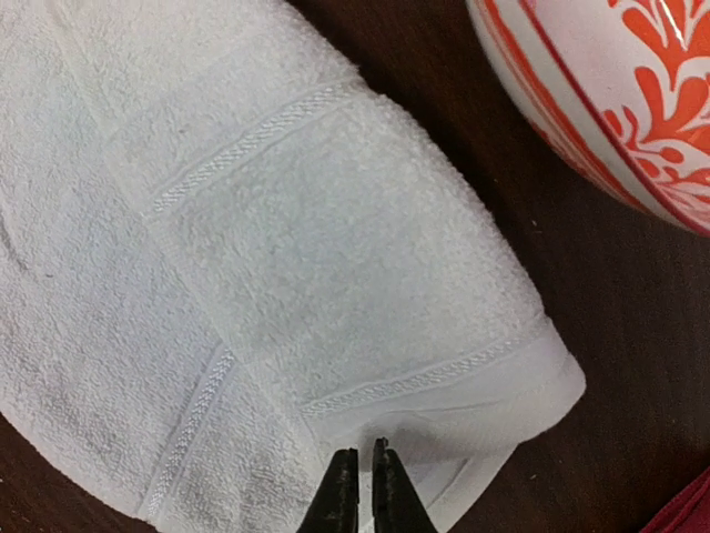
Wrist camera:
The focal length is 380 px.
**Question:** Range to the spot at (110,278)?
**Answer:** 9.2 cm

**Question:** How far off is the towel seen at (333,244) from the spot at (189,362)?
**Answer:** 5.4 cm

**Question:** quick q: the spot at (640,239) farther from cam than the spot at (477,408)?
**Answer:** yes

